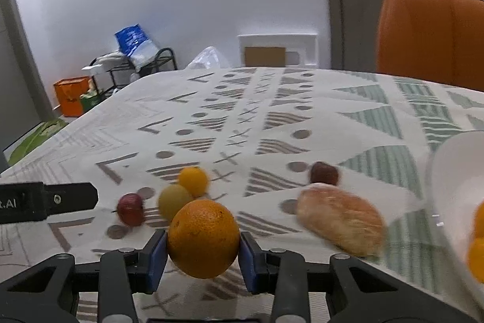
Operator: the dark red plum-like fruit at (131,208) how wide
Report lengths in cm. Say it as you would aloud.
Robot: Two centimetres
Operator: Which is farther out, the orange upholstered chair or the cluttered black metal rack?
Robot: The cluttered black metal rack
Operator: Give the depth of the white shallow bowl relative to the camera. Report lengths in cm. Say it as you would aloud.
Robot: Seventeen centimetres
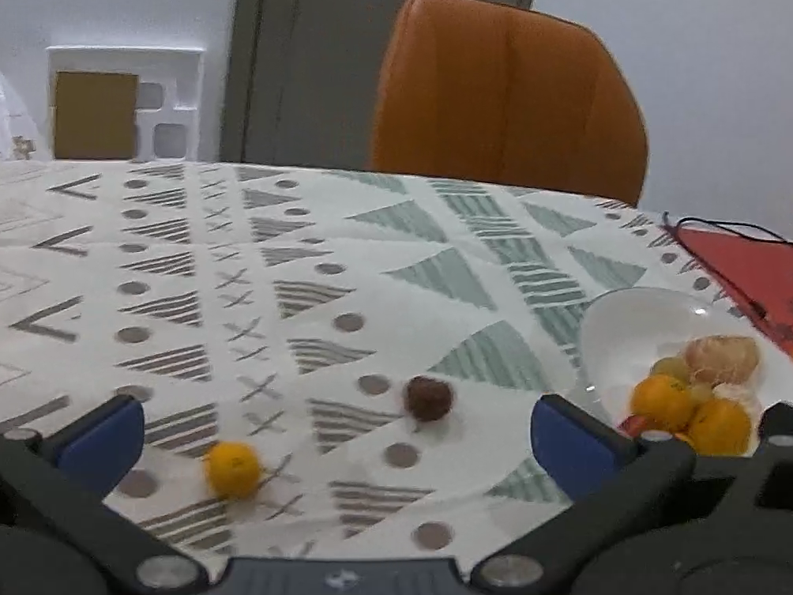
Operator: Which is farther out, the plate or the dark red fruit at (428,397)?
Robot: The plate
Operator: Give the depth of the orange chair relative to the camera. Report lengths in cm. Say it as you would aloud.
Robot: Eighty-two centimetres
